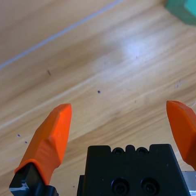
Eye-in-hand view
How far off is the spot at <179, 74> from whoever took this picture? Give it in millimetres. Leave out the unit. 229
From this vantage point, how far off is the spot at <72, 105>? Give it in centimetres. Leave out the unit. 23.4
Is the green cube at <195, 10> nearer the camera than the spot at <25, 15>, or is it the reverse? green cube at <195, 10>
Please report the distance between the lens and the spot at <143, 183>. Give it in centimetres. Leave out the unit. 6.3
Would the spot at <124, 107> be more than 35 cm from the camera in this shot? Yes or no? no
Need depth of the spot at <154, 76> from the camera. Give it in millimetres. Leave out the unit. 226
